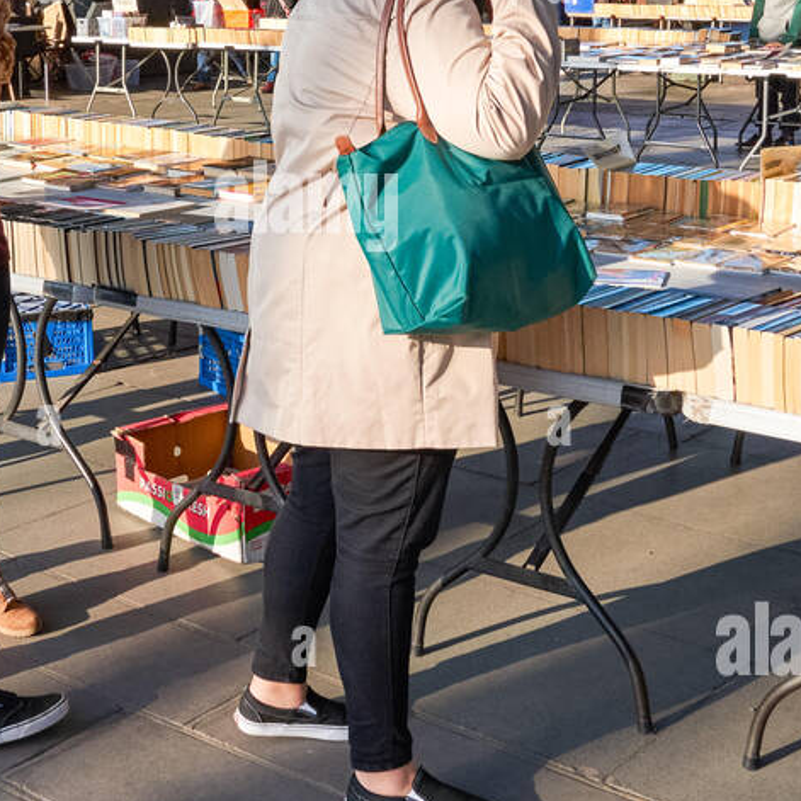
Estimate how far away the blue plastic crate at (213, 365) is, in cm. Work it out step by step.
Edge pixels: (223, 329), (223, 397)
Real size ≈ 25.3 cm
Size in pixels = 397 - 329 = 68 px
Focal length ≈ 1510 px
Depth = focal length · real size / size in pixels = 1510 · 25.3 / 68 = 561.8 cm
